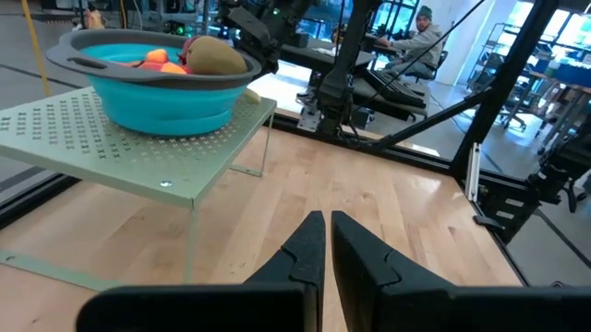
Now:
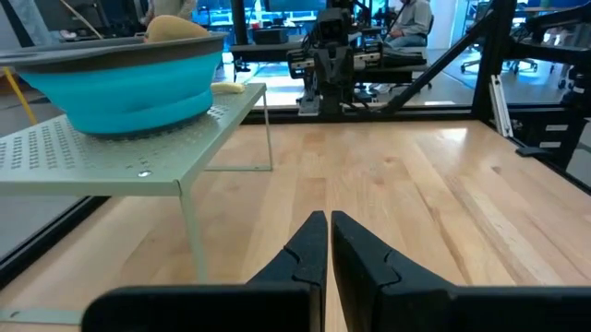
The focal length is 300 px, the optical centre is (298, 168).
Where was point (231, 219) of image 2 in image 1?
[215, 215]
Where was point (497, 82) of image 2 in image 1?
[477, 150]
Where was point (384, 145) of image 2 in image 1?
[365, 179]
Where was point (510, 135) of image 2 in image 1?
[473, 199]
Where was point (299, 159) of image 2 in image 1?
[288, 171]
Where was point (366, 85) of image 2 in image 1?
[366, 109]
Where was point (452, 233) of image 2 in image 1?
hidden
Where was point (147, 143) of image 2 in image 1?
[169, 147]
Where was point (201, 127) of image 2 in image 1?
[216, 142]
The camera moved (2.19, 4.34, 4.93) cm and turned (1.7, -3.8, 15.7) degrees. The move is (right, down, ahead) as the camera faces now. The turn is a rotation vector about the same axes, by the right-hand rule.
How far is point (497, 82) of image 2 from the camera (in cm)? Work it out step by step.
Match in image 1: (477, 150)
Lens distortion: small
Without the rotation = (477, 150) rotated by (-1.7, 3.8, -15.7) degrees = (493, 106)
Disparity in y = 106 - 82 = 24 px
Pixels from centre = 106 - 168 = -62 px
Depth = (focal length * move down - pixels from centre * move ahead) / disparity = (300 * 4.34 - (-62) * 4.93) / 24 = (1302 - (-305.66)) / 24 = 1607.66 / 24 = 67.0 cm
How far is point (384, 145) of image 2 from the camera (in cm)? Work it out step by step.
Match in image 1: (365, 179)
Lens distortion: small
Without the rotation = (365, 179) rotated by (-1.7, 3.8, -15.7) degrees = (388, 166)
Disparity in y = 166 - 145 = 21 px
Pixels from centre = 166 - 168 = -2 px
Depth = (focal length * move down - pixels from centre * move ahead) / disparity = (300 * 4.34 - (-2) * 4.93) / 21 = (1302 - (-9.86)) / 21 = 1311.86 / 21 = 62.5 cm
